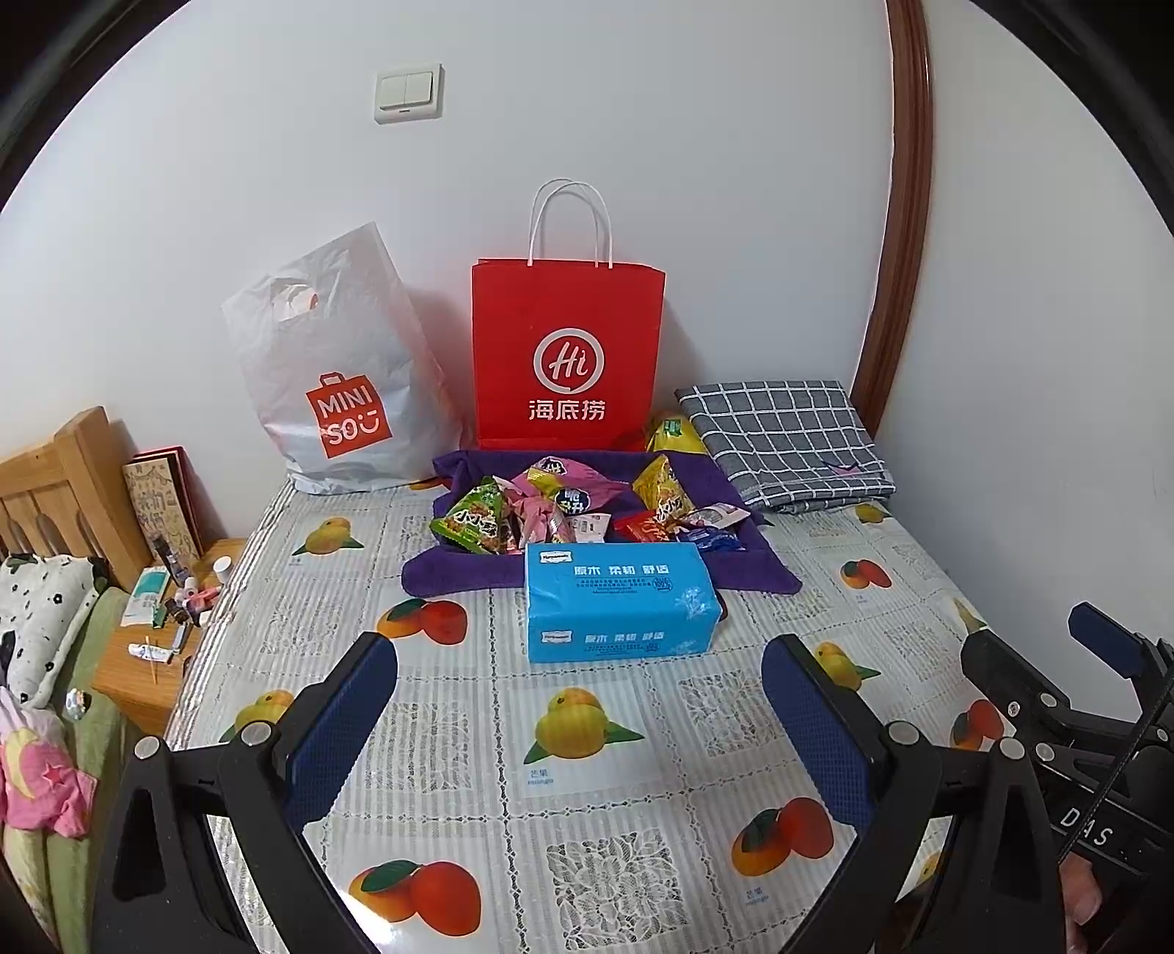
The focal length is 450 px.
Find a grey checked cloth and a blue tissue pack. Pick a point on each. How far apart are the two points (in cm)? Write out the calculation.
Grey checked cloth: at (792, 445), depth ≈ 63.6 cm
Blue tissue pack: at (596, 601), depth ≈ 33.9 cm
Gap in the image plane ≈ 35.6 cm
Depth gap = 63.6 − 33.9 = 29.7 cm
Distance = √(gap in the image plane² + depth gap²) = √(35.6² + 29.7²) = 46.4 cm
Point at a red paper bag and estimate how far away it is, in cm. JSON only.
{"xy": [564, 336], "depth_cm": 50.4}
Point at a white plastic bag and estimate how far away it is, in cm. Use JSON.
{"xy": [344, 382], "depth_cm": 44.8}
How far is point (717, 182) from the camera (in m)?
0.502
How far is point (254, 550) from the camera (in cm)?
42.7
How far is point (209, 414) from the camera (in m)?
0.558
